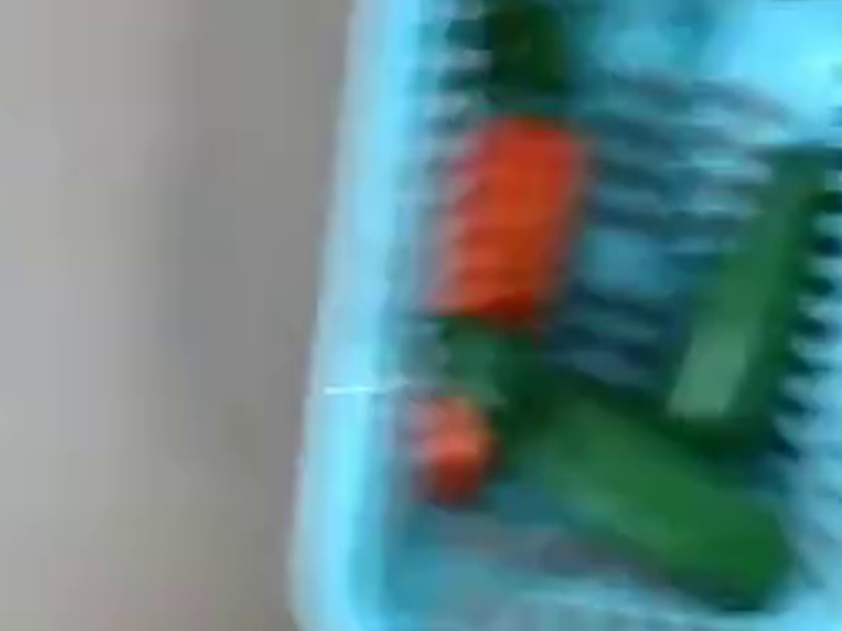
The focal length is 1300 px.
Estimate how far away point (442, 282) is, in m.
0.521
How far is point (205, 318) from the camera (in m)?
0.568
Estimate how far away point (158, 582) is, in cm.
59.1
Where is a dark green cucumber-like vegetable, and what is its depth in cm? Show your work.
Pixel: (716, 398)
Endpoints: (706, 441), (796, 151)
Span in pixels = √((796 - 706)² + (441 - 151)²) = 304 px
Real span ≈ 12.0 cm
Distance = focal length · real span / span in pixels = 1300 · 12.0 / 304 = 51.3 cm
